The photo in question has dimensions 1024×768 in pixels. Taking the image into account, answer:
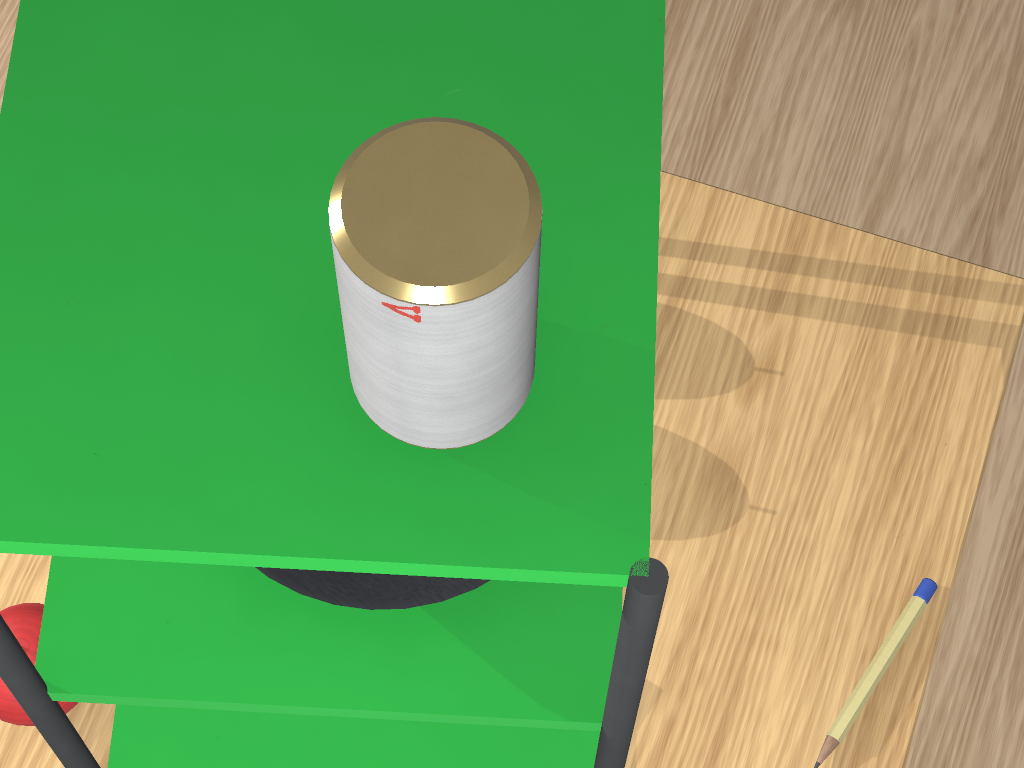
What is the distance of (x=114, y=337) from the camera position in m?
0.776

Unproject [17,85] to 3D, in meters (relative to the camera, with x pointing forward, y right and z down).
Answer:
(0.819, -0.188, -0.114)

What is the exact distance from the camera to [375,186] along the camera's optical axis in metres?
0.663

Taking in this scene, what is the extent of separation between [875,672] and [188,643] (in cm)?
54.0

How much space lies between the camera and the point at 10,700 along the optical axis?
126.0 cm

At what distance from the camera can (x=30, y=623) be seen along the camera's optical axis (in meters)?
1.270

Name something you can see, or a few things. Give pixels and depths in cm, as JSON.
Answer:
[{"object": "pencil", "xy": [877, 668], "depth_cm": 132.2}]

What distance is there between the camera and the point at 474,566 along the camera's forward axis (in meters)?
0.742

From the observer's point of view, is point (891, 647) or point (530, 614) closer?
point (530, 614)

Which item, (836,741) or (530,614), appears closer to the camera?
(530,614)

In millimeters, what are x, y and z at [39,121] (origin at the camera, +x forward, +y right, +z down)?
(813, -178, -99)

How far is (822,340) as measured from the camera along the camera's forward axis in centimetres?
142.5

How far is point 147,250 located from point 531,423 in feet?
0.514

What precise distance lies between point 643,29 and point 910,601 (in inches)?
24.08

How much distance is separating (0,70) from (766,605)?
1.426 meters

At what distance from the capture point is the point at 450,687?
3.017ft

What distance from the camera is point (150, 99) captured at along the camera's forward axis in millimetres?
817

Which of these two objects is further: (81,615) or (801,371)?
(801,371)
